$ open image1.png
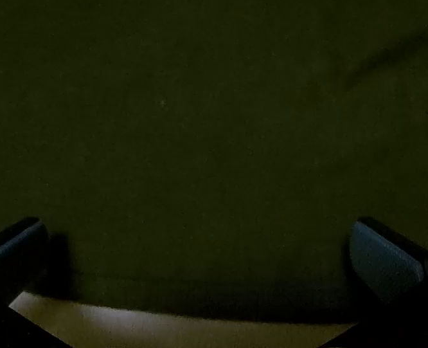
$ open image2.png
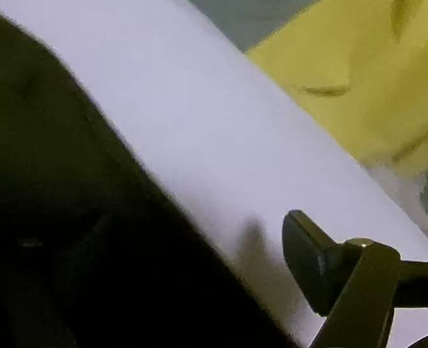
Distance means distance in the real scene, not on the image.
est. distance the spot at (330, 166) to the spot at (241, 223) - 7.4 centimeters.
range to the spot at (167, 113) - 19.2 centimeters.
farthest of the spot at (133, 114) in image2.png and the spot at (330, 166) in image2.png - The spot at (330, 166) in image2.png.
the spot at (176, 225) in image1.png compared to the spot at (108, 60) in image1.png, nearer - The spot at (176, 225) in image1.png.
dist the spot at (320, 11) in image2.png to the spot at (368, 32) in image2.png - 8.0 centimeters.
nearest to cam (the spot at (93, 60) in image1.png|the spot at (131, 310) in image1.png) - The spot at (131, 310) in image1.png.
